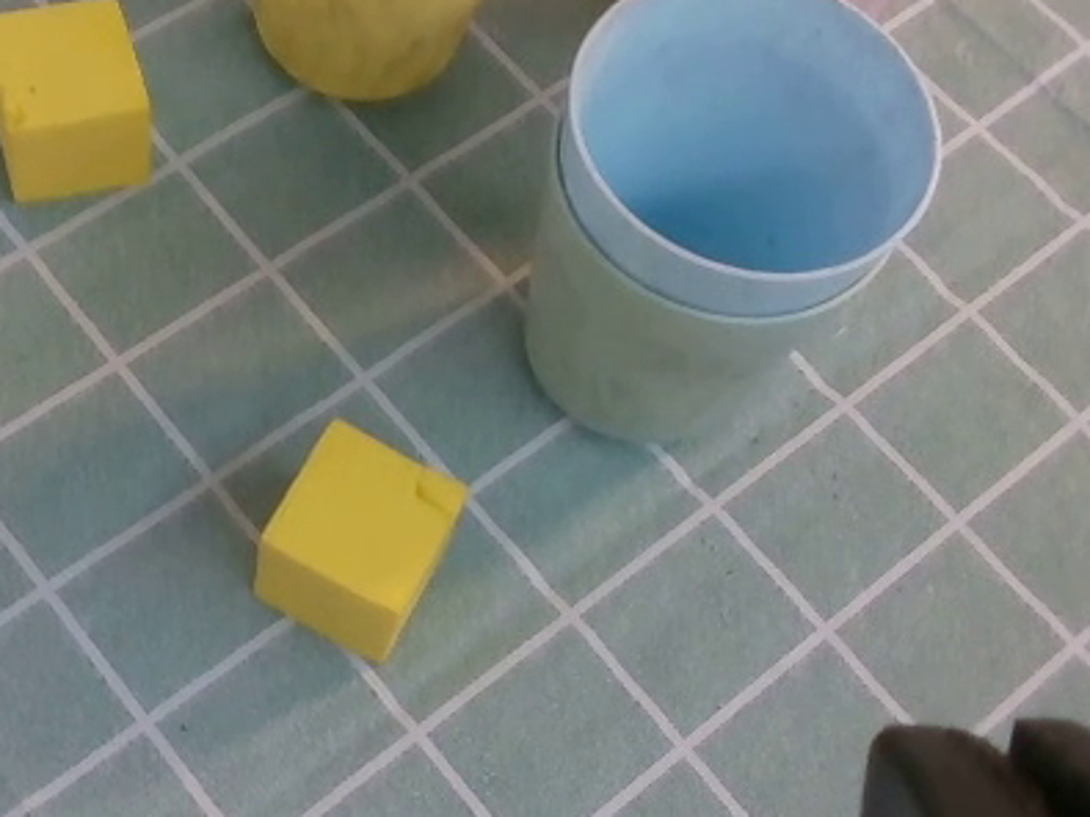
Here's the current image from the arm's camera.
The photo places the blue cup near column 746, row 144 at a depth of 394 mm.
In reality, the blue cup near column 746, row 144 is 77 mm wide.
